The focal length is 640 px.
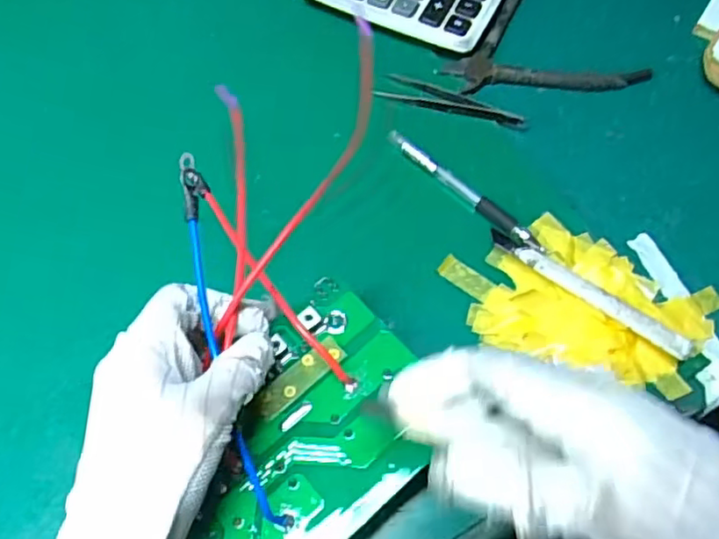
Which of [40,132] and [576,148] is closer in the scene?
[576,148]

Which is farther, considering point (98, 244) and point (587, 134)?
point (98, 244)

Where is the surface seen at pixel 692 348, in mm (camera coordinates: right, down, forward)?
(197, 47, 381)

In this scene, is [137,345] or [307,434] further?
[307,434]

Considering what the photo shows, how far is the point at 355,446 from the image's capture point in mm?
318

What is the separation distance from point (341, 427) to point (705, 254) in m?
0.272

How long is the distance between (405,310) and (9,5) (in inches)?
18.74

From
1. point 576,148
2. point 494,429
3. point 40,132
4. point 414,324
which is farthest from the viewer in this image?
point 40,132

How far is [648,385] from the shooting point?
38.2 cm

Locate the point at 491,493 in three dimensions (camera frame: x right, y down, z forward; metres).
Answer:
(0.054, 0.092, 0.263)

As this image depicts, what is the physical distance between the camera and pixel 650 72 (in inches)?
19.08

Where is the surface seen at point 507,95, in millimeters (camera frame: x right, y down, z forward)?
(111, -130, 480)

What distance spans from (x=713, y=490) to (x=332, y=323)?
190 millimetres

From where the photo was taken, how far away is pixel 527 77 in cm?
48.1

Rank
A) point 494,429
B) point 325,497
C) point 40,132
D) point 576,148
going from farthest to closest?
point 40,132, point 576,148, point 325,497, point 494,429

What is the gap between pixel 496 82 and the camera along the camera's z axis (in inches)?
19.04

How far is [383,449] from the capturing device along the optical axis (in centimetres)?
31.5

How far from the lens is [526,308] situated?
1.305 ft

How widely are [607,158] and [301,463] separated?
30.3 cm

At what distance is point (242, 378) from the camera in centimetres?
27.8

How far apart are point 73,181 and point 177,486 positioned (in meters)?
0.450

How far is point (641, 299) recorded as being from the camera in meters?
0.407

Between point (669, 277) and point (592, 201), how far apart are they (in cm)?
7.0
